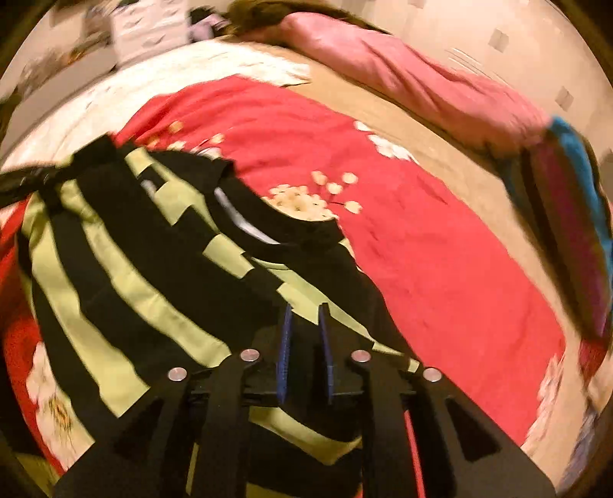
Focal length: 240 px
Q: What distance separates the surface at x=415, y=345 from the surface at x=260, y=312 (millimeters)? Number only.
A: 142
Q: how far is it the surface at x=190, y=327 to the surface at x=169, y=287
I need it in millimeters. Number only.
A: 34
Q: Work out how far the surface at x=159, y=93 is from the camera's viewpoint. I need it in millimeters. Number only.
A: 351
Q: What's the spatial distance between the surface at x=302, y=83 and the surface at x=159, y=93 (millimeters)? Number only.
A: 328
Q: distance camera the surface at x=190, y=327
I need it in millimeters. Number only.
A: 141
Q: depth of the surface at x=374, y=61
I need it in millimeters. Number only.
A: 443
